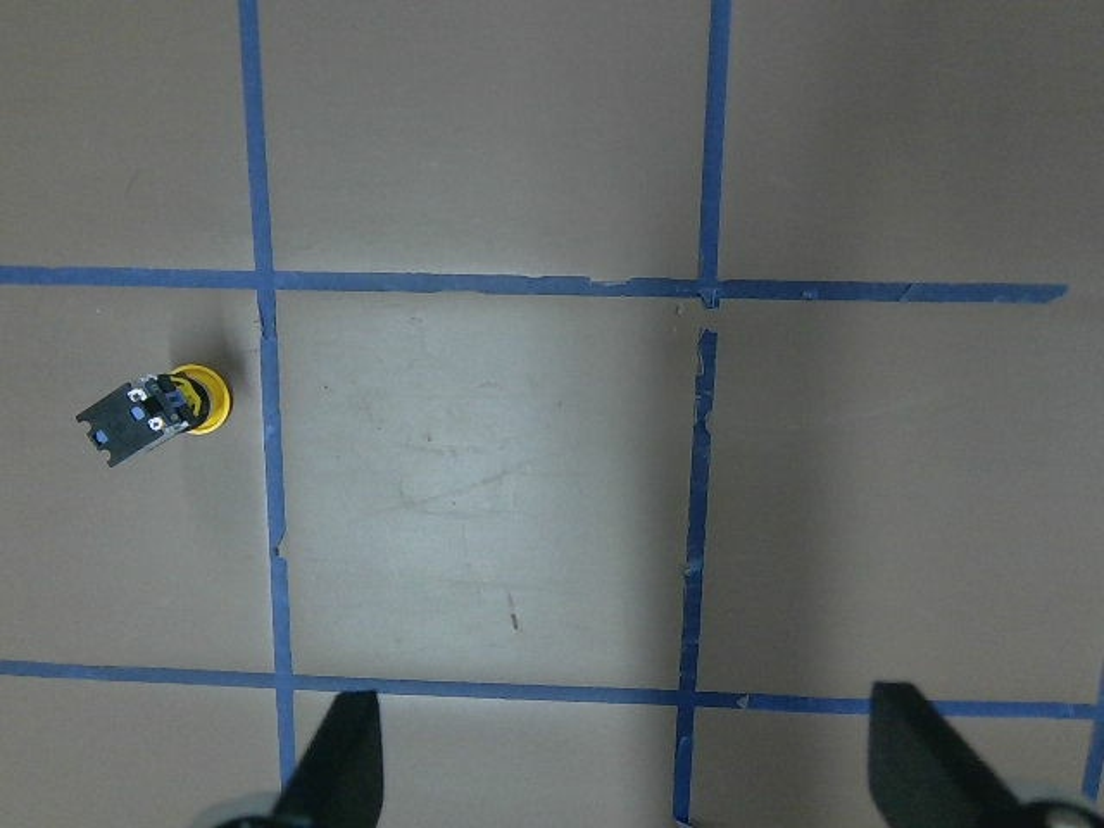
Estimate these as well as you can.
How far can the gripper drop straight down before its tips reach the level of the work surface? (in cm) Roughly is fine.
I'd estimate 29 centimeters.
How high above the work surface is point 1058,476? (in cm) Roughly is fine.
It's 0 centimeters up.
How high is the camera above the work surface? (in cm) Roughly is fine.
The camera is at 43 centimeters.
